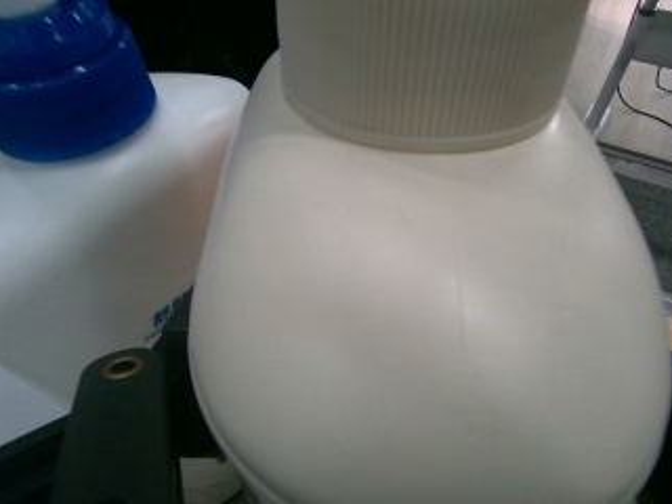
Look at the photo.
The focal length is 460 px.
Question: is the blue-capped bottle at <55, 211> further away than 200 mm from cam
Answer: no

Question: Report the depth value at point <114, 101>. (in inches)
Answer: 3.9

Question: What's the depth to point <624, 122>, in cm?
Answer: 151.7

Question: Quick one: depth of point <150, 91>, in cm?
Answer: 10.7

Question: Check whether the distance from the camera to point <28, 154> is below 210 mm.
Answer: yes

